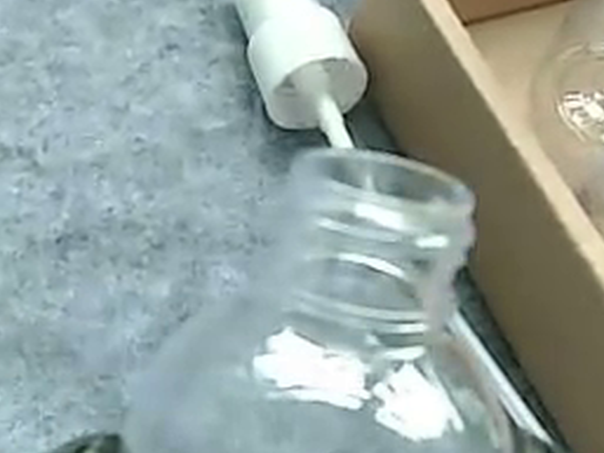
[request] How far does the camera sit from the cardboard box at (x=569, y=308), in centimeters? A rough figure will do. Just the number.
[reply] 19
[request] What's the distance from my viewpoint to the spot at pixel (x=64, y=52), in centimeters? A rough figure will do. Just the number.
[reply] 24
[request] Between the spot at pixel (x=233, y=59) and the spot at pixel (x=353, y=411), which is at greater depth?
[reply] spot at pixel (x=233, y=59)
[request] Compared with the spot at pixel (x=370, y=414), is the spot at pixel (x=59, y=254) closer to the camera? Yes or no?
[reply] No.
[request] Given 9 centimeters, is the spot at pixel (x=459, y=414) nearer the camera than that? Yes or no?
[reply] No.
